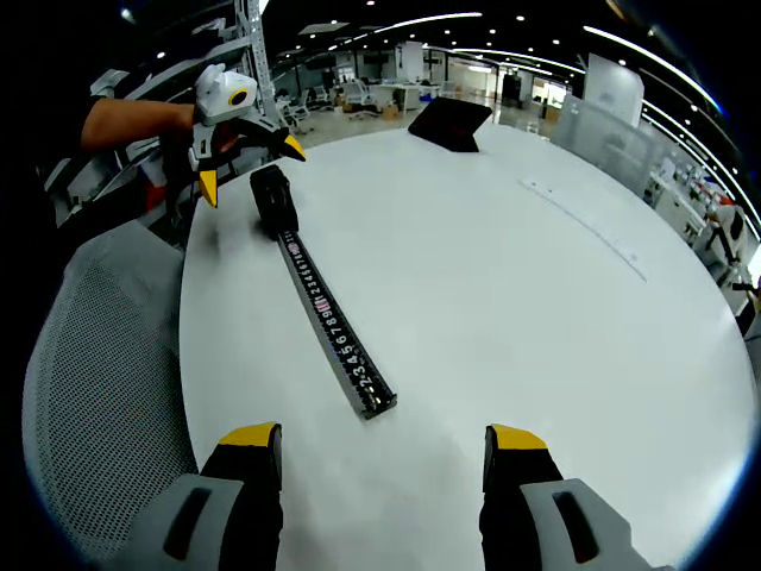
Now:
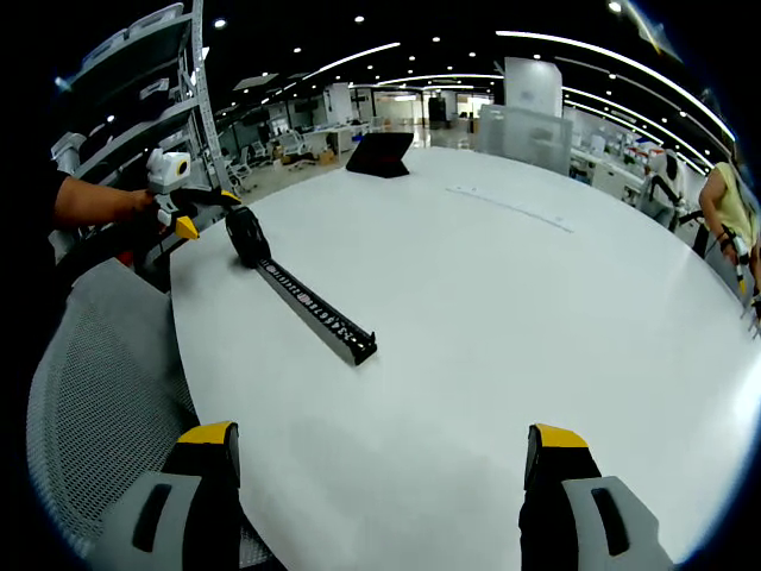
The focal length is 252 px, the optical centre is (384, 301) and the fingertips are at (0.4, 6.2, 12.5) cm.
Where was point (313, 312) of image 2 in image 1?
[320, 308]
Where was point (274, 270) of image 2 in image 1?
[295, 250]
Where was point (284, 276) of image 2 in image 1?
[304, 259]
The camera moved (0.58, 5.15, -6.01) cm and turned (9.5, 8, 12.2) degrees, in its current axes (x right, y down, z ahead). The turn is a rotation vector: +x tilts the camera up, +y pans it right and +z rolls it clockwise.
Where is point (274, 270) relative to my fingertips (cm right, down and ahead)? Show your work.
Same point in image 1: (295, 250)
Lens distortion: small
Without the rotation = (295, 250) rotated by (-9.5, -8, -12.2) degrees = (250, 315)
Shift in y = 315 - 270 = 45 px
Pixels from centre = 315 - 301 = 14 px
Depth = (focal length * move down - pixels from centre * move ahead) / shift = (252 * 5.15 - 14 * (-6.01)) / 45 = (1297.8 - (-84.14)) / 45 = 1381.94 / 45 = 30.7 cm
Right of the camera ~ -14.5 cm
Down from the camera ~ -4.1 cm
Offset = (right, down, depth) - fingertips = (-14.5, -4.1, 30.7) - (0.4, 6.2, 12.5) = (-14.9, -10.3, 18.2) cm
Would the fingertips close on that exact spot? no
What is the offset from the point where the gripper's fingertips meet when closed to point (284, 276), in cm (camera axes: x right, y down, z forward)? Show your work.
Same point in image 1: (304, 259)
Lens distortion: small
Without the rotation = (304, 259) rotated by (-9.5, -8, -12.2) degrees = (261, 322)
Shift in y = 322 - 276 = 46 px
Pixels from centre = 322 - 301 = 21 px
Depth = (focal length * move down - pixels from centre * move ahead) / shift = (252 * 5.15 - 21 * (-6.01)) / 46 = (1297.8 - (-126.21)) / 46 = 1424.01 / 46 = 31.0 cm
Right of the camera ~ -13.0 cm
Down from the camera ~ -3.3 cm
Offset = (right, down, depth) - fingertips = (-13.0, -3.3, 31.0) - (0.4, 6.2, 12.5) = (-13.4, -9.5, 18.5) cm
Would the fingertips close on that exact spot? no
